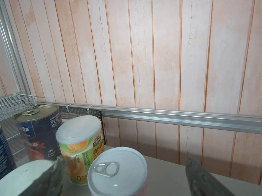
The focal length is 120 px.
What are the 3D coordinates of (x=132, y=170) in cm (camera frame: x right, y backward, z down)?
(0.1, -15.7, 8.5)

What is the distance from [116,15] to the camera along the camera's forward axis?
0.372 metres

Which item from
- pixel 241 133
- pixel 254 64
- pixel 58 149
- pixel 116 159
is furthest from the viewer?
pixel 241 133

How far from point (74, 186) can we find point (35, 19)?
586 mm

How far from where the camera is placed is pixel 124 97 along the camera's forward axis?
44.2cm

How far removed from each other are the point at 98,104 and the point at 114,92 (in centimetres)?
8.9

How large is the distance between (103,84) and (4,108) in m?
0.432

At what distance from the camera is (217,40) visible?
1.006 feet

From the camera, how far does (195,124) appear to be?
34.1cm

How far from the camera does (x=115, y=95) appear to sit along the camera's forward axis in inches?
17.83

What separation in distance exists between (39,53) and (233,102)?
0.709m

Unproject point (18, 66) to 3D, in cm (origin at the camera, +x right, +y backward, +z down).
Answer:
(-53.2, -55.6, -14.2)

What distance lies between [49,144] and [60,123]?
40 millimetres

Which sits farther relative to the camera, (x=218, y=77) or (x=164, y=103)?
(x=164, y=103)

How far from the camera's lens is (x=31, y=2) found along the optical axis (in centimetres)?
45.4

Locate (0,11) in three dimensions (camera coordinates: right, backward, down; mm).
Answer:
(-550, -484, -345)

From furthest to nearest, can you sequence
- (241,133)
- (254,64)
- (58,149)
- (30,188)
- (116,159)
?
(241,133) → (254,64) → (58,149) → (116,159) → (30,188)

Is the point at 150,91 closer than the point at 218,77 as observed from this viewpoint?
No

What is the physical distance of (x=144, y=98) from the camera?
16.37 inches

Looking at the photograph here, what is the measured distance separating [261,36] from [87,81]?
496 mm

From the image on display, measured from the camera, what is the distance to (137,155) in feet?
0.592

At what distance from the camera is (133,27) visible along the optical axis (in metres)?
0.365

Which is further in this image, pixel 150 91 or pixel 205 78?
pixel 150 91
